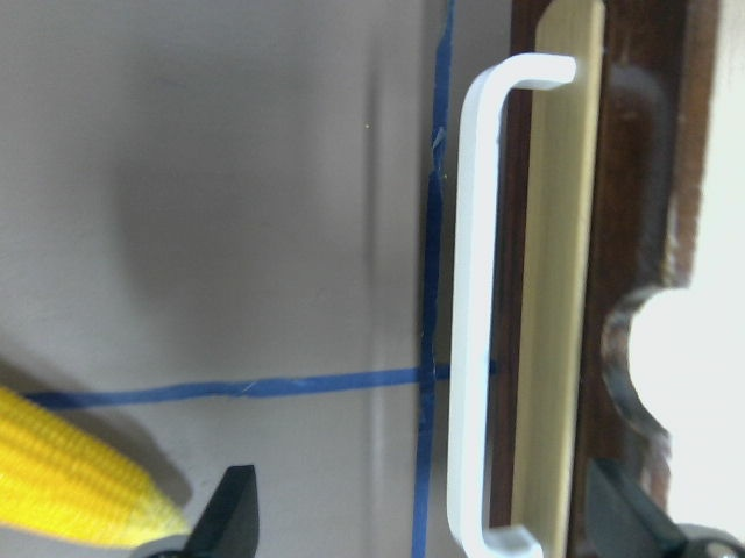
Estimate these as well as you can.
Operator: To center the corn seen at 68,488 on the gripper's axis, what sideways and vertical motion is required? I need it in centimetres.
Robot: 14.5 centimetres left, then 3.9 centimetres down
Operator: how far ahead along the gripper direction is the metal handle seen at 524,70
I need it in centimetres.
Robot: ~2.0 centimetres
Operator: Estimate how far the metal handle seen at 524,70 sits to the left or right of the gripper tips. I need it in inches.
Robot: 1.3 inches right
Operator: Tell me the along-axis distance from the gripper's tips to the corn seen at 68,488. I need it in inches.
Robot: ~2.6 inches
